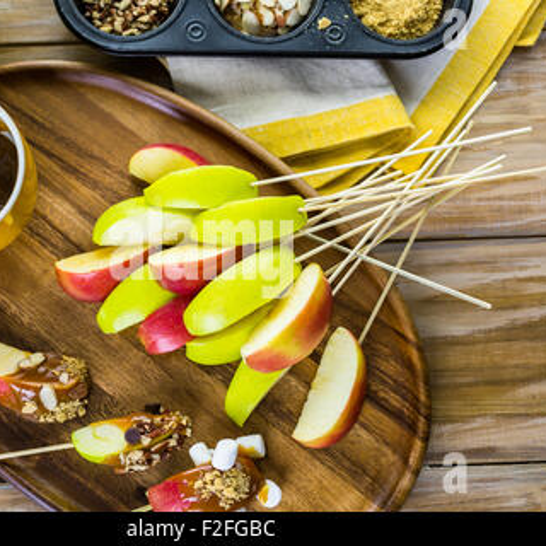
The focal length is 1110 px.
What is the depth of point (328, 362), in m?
0.674
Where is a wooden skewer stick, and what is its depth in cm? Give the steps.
Location: (396, 157)
Endpoints: (253, 185), (529, 130)
Span in the image = √((529 - 253)² + (185 - 130)²) = 281 px
Physical span ≈ 15.8 cm
Distance = focal length × physical span / span in the image = 1110 × 15.8 / 281 = 62.4 cm
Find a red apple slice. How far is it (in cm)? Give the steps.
Location: (333, 393)
Endpoints: (316, 447), (352, 335)
Span in the image = √((352 - 316)² + (447 - 335)²) = 118 px
Physical span ≈ 7.1 cm
Distance = focal length × physical span / span in the image = 1110 × 7.1 / 118 = 66.8 cm
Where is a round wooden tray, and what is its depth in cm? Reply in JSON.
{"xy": [120, 369], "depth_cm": 68.3}
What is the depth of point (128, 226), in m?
0.651
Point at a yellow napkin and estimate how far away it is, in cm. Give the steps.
Location: (299, 106)
Endpoints: (173, 77), (412, 130)
Span in the image = √((412 - 173)² + (130 - 77)²) = 245 px
Physical span ≈ 15.8 cm
Distance = focal length × physical span / span in the image = 1110 × 15.8 / 245 = 71.6 cm
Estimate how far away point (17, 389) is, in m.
0.653
